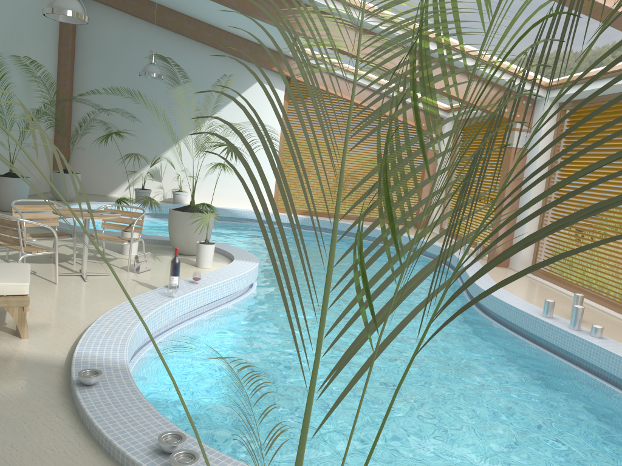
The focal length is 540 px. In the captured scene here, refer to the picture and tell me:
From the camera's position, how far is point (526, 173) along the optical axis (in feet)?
31.7

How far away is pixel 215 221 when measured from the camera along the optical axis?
1377 centimetres

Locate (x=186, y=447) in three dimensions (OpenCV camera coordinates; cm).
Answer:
(-63, 108, 272)

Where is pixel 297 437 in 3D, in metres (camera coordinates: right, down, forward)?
(-0.09, 1.37, 3.60)

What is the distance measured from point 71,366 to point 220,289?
2736 millimetres

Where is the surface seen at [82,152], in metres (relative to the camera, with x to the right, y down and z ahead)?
(-5.99, -2.11, 14.10)

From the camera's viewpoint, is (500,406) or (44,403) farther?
(500,406)

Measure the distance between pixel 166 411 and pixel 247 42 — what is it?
1174 centimetres

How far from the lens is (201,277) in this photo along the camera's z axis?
247 inches

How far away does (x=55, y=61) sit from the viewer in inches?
523

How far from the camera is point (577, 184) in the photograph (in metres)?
8.91

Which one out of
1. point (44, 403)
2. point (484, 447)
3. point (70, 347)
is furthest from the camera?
point (70, 347)

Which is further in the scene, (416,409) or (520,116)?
(520,116)

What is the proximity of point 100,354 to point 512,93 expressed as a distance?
833cm

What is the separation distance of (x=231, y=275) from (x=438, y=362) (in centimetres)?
264

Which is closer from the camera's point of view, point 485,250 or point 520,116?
point 485,250

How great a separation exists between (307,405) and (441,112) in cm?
1415

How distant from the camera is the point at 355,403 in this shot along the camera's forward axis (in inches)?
165

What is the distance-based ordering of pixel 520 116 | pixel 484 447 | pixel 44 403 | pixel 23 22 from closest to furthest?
1. pixel 44 403
2. pixel 484 447
3. pixel 520 116
4. pixel 23 22

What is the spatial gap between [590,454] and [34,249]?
5.30 metres

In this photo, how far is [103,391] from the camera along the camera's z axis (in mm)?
3220

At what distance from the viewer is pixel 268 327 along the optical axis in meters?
5.82

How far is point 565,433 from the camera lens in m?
4.10
